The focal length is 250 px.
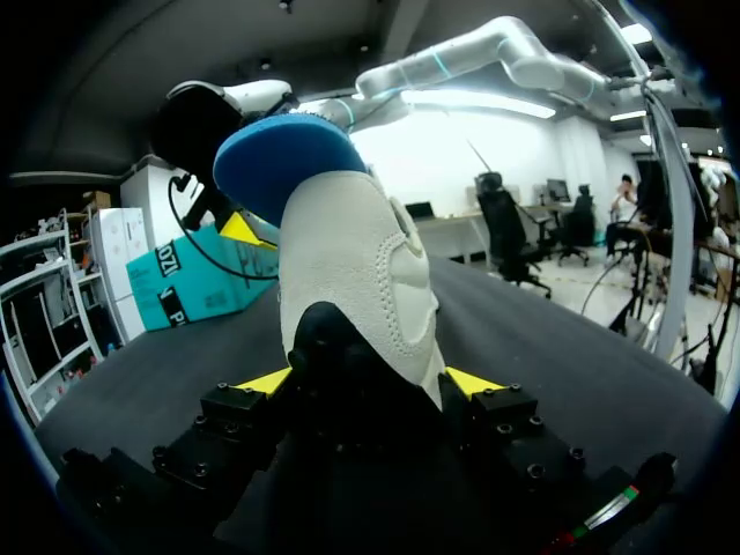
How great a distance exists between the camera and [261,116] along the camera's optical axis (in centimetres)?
15.7

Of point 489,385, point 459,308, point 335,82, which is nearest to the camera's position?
point 489,385

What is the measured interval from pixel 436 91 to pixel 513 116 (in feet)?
5.610

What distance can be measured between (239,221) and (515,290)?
29.4 cm

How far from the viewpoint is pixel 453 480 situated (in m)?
0.072

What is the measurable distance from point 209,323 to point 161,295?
0.461 feet

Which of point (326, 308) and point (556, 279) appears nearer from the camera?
point (326, 308)

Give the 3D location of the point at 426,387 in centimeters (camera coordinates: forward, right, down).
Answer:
(8.8, 2.2, 4.1)

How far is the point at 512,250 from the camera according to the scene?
5.775 feet

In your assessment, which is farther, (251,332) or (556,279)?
(556,279)

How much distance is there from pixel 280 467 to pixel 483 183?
211.8 centimetres

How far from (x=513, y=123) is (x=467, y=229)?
223.7 cm

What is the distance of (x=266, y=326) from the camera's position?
295 millimetres

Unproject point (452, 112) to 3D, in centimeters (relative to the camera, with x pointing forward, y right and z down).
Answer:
(287.8, 123.8, -258.0)

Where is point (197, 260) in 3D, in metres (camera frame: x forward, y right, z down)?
(0.341, -0.297, -0.039)

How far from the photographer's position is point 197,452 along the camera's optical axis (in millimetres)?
41

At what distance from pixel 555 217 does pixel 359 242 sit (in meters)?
3.895

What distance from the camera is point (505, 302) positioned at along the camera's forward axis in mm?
227

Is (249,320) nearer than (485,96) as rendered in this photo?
Yes

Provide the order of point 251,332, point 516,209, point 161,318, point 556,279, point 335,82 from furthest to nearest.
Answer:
point 335,82 > point 556,279 > point 516,209 > point 161,318 > point 251,332

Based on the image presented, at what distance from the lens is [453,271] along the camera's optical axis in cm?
38.4

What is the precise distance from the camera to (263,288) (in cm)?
49.6

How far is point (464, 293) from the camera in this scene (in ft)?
0.917
